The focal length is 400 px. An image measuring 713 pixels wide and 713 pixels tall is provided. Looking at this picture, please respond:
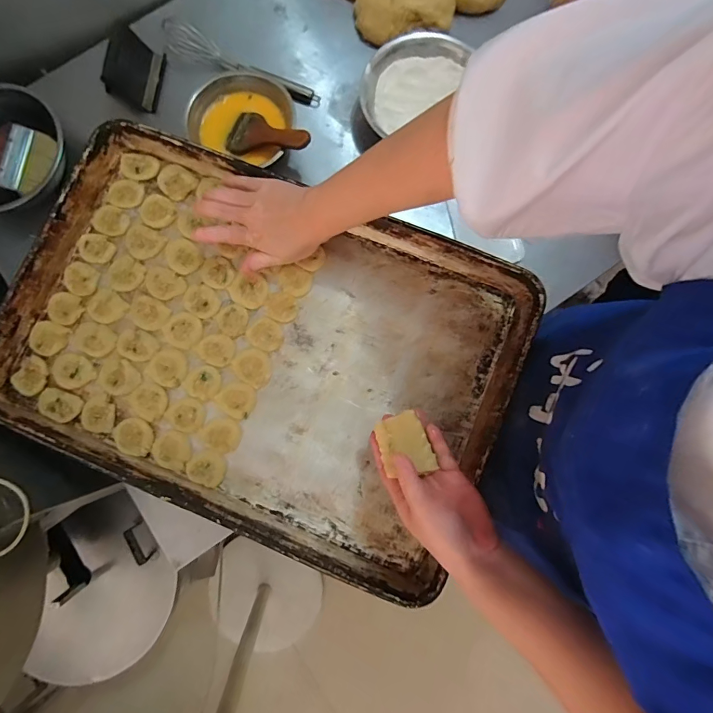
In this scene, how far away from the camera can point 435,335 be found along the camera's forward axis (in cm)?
51.7

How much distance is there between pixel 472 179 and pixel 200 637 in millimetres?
1553

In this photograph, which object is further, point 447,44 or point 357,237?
point 447,44

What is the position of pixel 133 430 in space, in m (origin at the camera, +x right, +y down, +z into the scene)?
(-0.278, 0.091, 0.480)

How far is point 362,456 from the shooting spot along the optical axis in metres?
0.499

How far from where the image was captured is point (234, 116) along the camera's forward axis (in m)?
0.611

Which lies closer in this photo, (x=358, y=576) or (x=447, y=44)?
(x=358, y=576)

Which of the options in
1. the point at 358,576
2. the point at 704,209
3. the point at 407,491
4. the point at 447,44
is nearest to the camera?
the point at 704,209

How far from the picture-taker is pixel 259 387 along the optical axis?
1.645 ft

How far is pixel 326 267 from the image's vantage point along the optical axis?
51.9 centimetres

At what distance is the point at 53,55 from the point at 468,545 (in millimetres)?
946

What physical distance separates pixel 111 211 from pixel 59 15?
384 millimetres

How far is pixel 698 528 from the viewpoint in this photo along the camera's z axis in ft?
0.679

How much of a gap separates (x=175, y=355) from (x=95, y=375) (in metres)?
0.104

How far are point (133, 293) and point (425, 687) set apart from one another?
2112 mm

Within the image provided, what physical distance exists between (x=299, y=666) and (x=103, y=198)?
5.032 feet

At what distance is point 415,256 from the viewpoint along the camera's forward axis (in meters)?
0.528

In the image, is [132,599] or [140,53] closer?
[140,53]

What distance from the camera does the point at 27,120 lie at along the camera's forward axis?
1.920 feet

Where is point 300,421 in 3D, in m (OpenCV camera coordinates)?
(-0.073, 0.081, 0.501)

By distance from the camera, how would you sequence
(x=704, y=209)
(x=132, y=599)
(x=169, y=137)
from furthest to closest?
(x=132, y=599) > (x=169, y=137) > (x=704, y=209)

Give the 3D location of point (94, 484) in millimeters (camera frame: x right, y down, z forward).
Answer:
(-369, 178, 540)

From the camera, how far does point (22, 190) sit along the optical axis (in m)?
0.584
